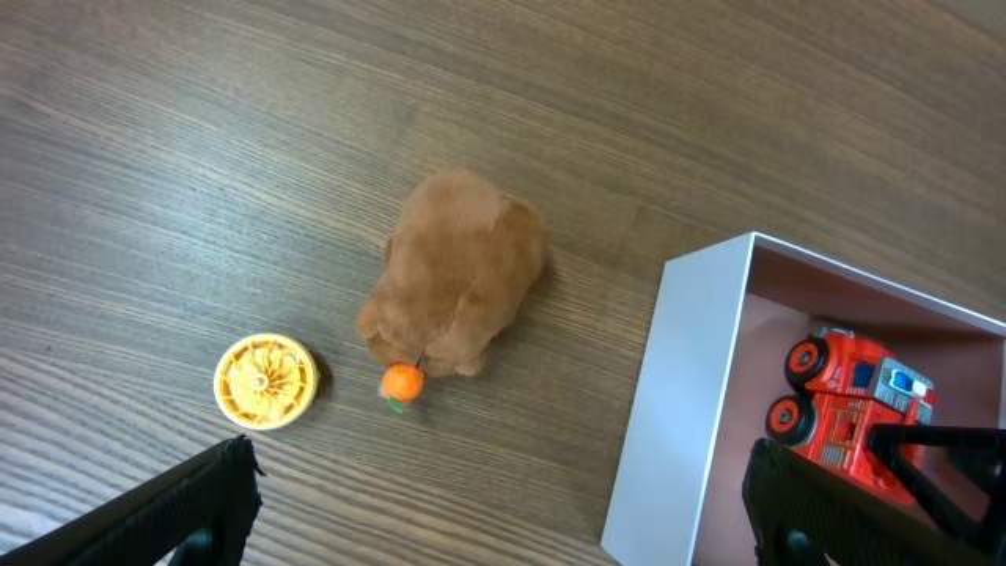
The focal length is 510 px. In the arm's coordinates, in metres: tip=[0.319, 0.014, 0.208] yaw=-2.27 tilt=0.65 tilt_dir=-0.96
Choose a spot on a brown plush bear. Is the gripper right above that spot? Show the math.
Brown plush bear: pixel (466, 253)
Going straight down, the gripper lands at: (432, 398)
Gap right in the picture ≈ 0.009 m
Gap up in the picture ≈ 0.070 m
Picture right, in the arm's axes = (cos(yaw), sin(yaw)) = (cos(-2.27), sin(-2.27)) = (-0.644, -0.765)
Picture up, in the arm's axes = (-sin(yaw), cos(yaw)) = (0.765, -0.644)
Move = gap right · picture right + gap up · picture up = 0.009 · (-0.644, -0.765) + 0.070 · (0.765, -0.644) = (0.048, -0.052) m
New position = tip + move = (0.319, 0.014) + (0.048, -0.052) = (0.367, -0.038) m
Length of the move = √(0.048² + (-0.052)²) = 0.071 m
Lined up (within 0.02 m)? 0.071 ≥ 0.02, so no
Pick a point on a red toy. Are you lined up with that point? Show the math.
Red toy: pixel (860, 390)
Going straight down, the gripper lands at: (432, 398)
Gap right in the picture ≈ 0.249 m
Gap up in the picture ≈ 0.005 m
Picture right, in the arm's axes = (cos(yaw), sin(yaw)) = (cos(-2.27), sin(-2.27)) = (-0.644, -0.765)
Picture up, in the arm's axes = (-sin(yaw), cos(yaw)) = (0.765, -0.644)
Move = gap right · picture right + gap up · picture up = 0.249 · (-0.644, -0.765) + 0.005 · (0.765, -0.644) = (-0.157, -0.194) m
New position = tip + move = (0.319, 0.014) + (-0.157, -0.194) = (0.162, -0.180) m
Length of the move = √((-0.157)² + (-0.194)²) = 0.250 m
Lined up (within 0.02 m)? 0.250 ≥ 0.02, so no
